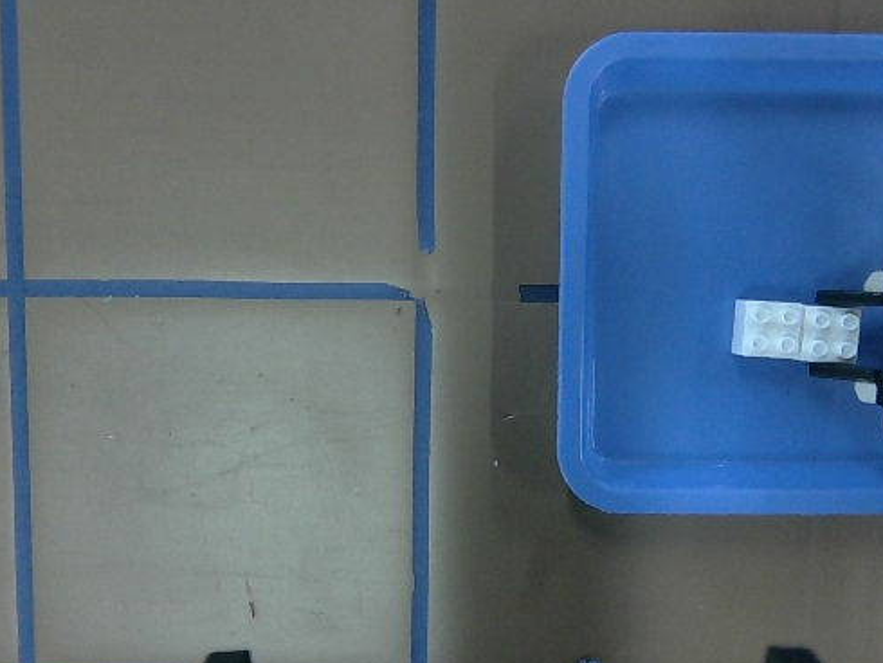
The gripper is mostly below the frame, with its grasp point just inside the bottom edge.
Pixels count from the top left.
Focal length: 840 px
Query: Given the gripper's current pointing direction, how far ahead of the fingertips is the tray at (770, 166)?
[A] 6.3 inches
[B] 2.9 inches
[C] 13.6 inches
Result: [C] 13.6 inches
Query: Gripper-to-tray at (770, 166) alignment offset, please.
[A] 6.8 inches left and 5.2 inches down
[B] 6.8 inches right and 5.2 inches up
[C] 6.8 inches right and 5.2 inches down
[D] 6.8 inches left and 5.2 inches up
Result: [B] 6.8 inches right and 5.2 inches up
